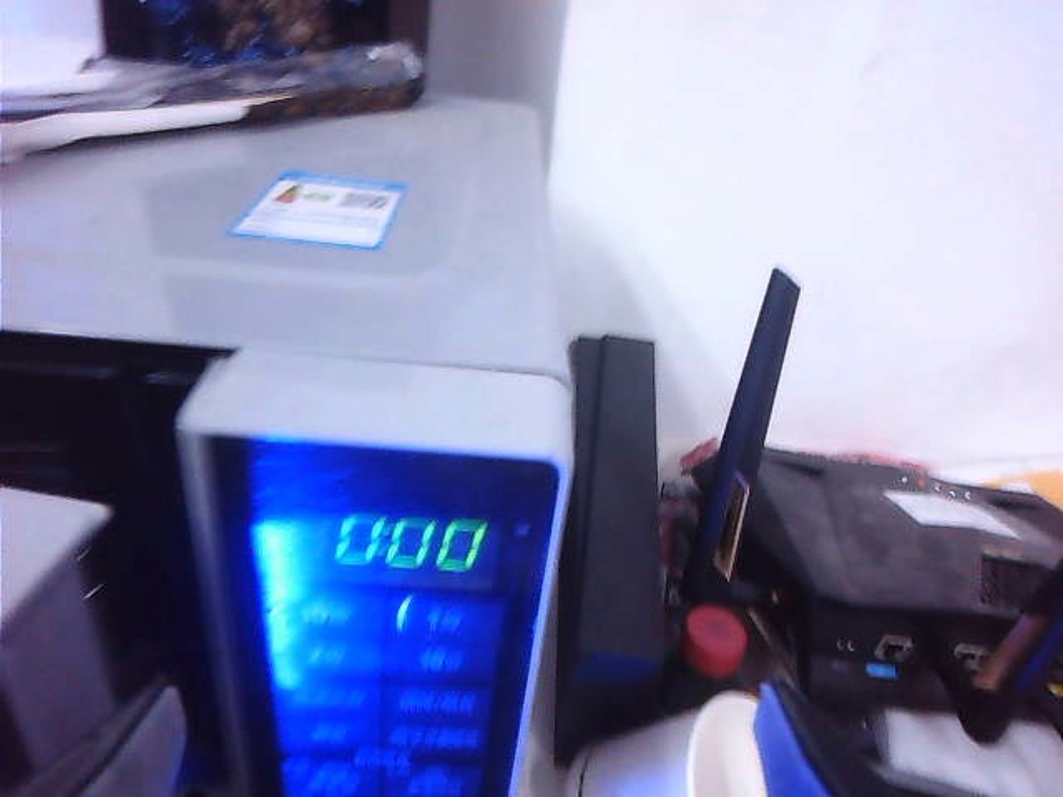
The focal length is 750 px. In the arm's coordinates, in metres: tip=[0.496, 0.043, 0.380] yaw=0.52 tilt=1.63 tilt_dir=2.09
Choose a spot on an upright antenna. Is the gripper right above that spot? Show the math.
Upright antenna: at (753, 399)
Going straight down, the gripper lands at: (463, 776)
Offset right in the picture ≈ 0.124 m
Offset up in the picture ≈ 0.279 m
Picture right, in the arm's axes = (cos(yaw), sin(yaw)) = (cos(0.52), sin(0.52)) = (0.868, 0.497)
Picture up, in the arm's axes = (-sin(yaw), cos(yaw)) = (-0.497, 0.868)
Move = offset right × picture right + offset up × picture up = 0.124 × (0.868, 0.497) + 0.279 × (-0.497, 0.868) = (-0.031, 0.304) m
Goal = tip + move = (0.496, 0.043) + (-0.031, 0.304) = (0.465, 0.347) m
Length of the move = √((-0.031)² + 0.304²) = 0.306 m
Lined up (within 0.02 m)? 0.306 ≥ 0.02, so no
